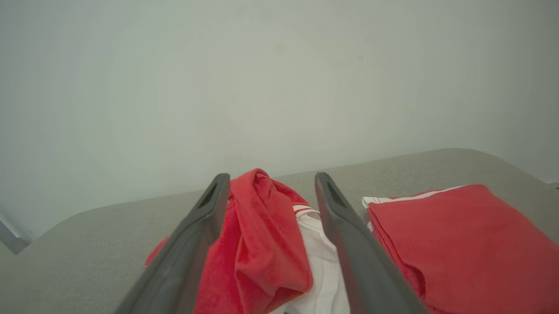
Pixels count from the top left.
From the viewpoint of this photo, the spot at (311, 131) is 59 centimetres away.
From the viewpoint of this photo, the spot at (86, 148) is 65 centimetres away.
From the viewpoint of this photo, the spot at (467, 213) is 23 centimetres away.
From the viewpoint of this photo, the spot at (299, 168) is 64 centimetres away.
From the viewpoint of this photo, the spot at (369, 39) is 50 centimetres away.
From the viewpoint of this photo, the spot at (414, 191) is 33 centimetres away.
